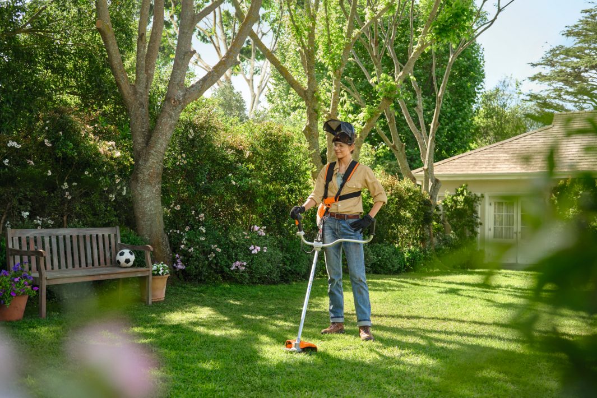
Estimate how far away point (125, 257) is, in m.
7.66
